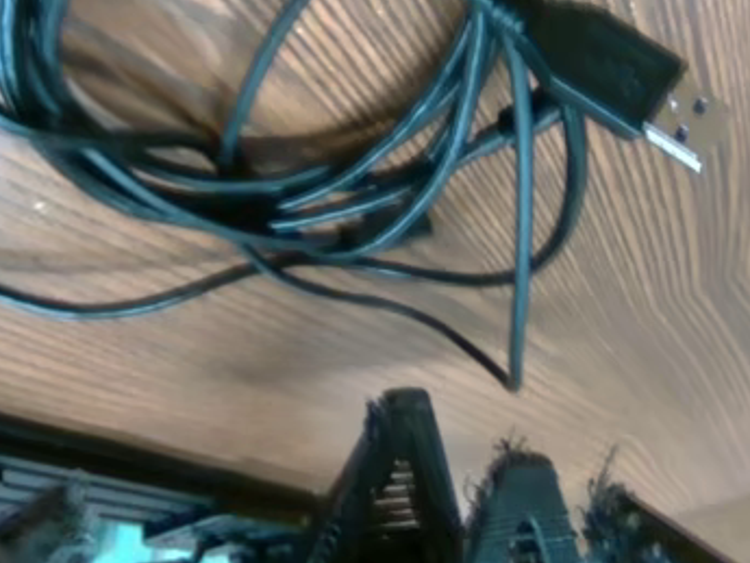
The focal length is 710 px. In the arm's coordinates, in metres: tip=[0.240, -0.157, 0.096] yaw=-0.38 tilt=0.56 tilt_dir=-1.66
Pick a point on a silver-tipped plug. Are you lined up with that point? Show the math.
Silver-tipped plug: pixel (627, 79)
Going straight down, the gripper lands at: (254, 13)
Offset right in the picture ≈ 0.067 m
Offset up in the picture ≈ 0.008 m (measured in the arm's xy plane; from this camera angle, the point appears below the landing spot)
Picture right, in the arm's axes = (cos(yaw), sin(yaw)) = (cos(-0.38), sin(-0.38)) = (0.929, -0.371)
Picture up, in the arm's axes = (-sin(yaw), cos(yaw)) = (0.371, 0.929)
Move = offset right × picture right + offset up × picture up = 0.067 × (0.929, -0.371) + 0.008 × (0.371, 0.929) = (0.065, -0.017) m
Target = tip + move = (0.240, -0.157) + (0.065, -0.017) = (0.305, -0.174) m
Distance to move = √(0.065² + (-0.017)²) = 0.067 m
Lined up (within 0.02 m)? 0.067 ≥ 0.02, so no
